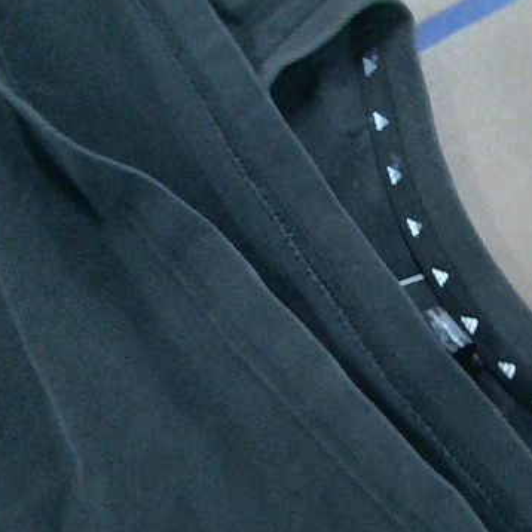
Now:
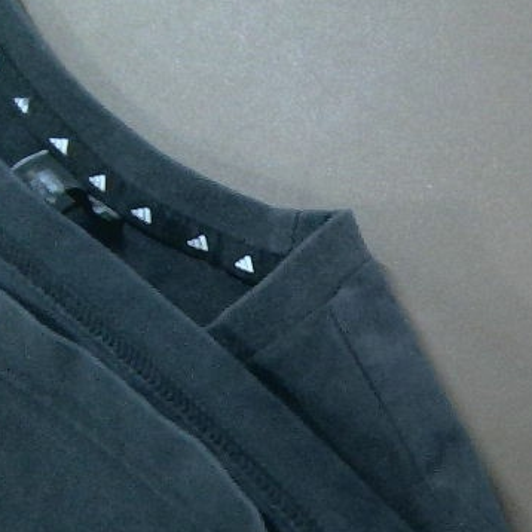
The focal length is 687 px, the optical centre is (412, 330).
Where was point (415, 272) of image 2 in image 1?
out of view
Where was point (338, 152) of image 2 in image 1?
out of view
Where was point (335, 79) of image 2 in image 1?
out of view
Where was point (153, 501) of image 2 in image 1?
out of view
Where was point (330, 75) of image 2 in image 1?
out of view
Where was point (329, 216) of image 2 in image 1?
out of view
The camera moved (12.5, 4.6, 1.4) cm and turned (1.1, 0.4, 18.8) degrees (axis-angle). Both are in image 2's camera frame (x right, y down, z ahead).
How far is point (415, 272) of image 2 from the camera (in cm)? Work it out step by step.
Match in image 1: out of view, so can't triangulate
Estimated depth ≈ 20.6 cm
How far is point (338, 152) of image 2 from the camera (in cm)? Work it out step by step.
Match in image 1: out of view, so can't triangulate
Estimated depth ≈ 21.3 cm
